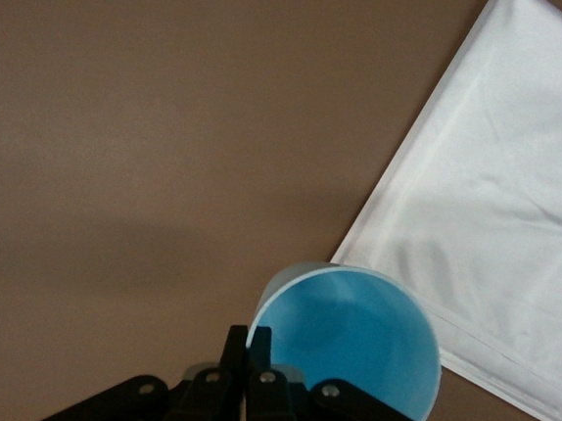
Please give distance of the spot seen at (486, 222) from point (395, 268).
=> It comes to 10.4 cm.
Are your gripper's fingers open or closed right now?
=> Closed or nearly closed.
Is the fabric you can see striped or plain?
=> Plain.
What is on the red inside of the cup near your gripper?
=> The inside of the cup is blue, not red, and it looks empty.
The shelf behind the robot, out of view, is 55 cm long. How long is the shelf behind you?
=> The shelf behind me is 55 cm long.
